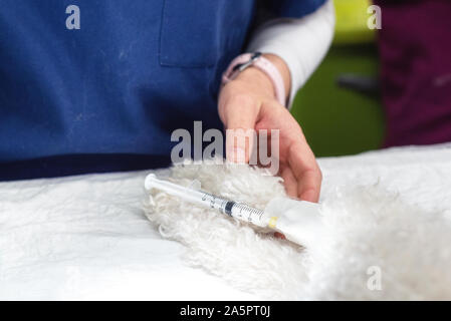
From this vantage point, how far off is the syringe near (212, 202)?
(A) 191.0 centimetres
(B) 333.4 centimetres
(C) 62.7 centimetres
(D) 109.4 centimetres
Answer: (C)
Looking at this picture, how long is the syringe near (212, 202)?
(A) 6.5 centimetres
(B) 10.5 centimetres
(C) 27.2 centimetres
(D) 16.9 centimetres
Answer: (B)
